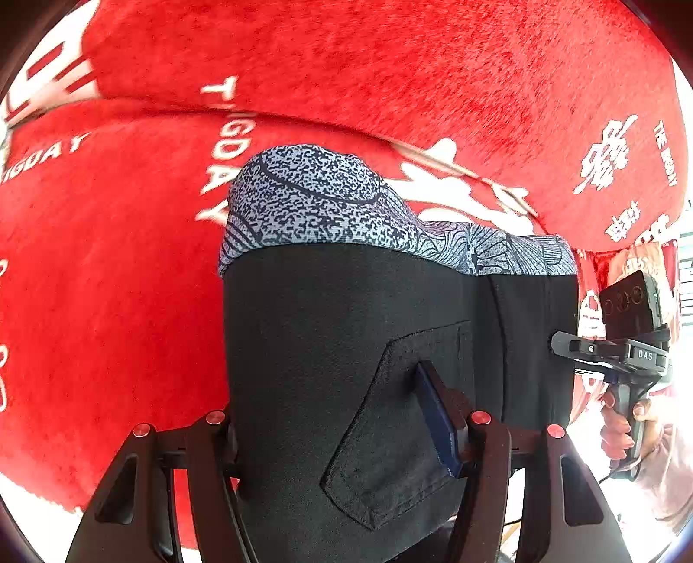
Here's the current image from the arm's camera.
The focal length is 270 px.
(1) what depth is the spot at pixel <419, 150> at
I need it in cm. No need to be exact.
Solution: Depth: 28 cm.
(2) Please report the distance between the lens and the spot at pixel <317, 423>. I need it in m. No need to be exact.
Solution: It's 0.08 m away.
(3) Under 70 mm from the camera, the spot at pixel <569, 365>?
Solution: No.
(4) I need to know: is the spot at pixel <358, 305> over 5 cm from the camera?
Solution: Yes.
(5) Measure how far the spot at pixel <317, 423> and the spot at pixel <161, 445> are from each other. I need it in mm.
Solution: I'd say 56 mm.
